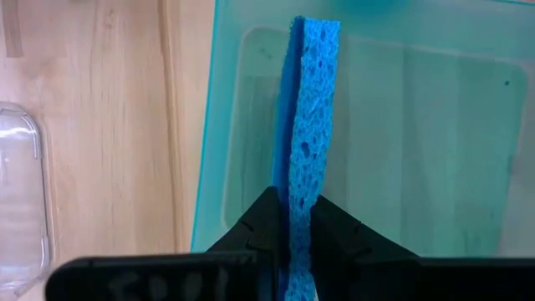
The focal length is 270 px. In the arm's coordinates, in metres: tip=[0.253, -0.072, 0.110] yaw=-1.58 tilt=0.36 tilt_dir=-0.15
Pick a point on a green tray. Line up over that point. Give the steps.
Green tray: pixel (435, 150)
Where the gripper would land: (276, 177)
Error right in the image ~ 0.131 m
Error up in the image ~ 0.020 m
Image right, in the arm's axes = (cos(yaw), sin(yaw)) = (cos(-1.58), sin(-1.58)) = (-0.009, -1.000)
Image up, in the arm's axes = (-sin(yaw), cos(yaw)) = (1.000, -0.009)
Move = error right * image right + error up * image up = 0.131 * (-0.009, -1.000) + 0.020 * (1.000, -0.009) = (0.019, -0.131) m
New position = tip + move = (0.253, -0.072) + (0.019, -0.131) = (0.272, -0.203) m
Distance to move = sqrt(0.019**2 + (-0.131)**2) = 0.132 m
Already lined up (within 0.02 m)? 0.132 >= 0.02, so no
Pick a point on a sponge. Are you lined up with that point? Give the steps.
Sponge: pixel (308, 125)
Where the gripper would land: (276, 177)
Error right in the image ~ 0.002 m
Error up in the image ~ 0.028 m
Image right, in the arm's axes = (cos(yaw), sin(yaw)) = (cos(-1.58), sin(-1.58)) = (-0.009, -1.000)
Image up, in the arm's axes = (-sin(yaw), cos(yaw)) = (1.000, -0.009)
Move = error right * image right + error up * image up = 0.002 * (-0.009, -1.000) + 0.028 * (1.000, -0.009) = (0.028, -0.002) m
New position = tip + move = (0.253, -0.072) + (0.028, -0.002) = (0.281, -0.074) m
Distance to move = sqrt(0.028**2 + (-0.002)**2) = 0.028 m
Lined up (within 0.02 m)? 0.028 >= 0.02, so no
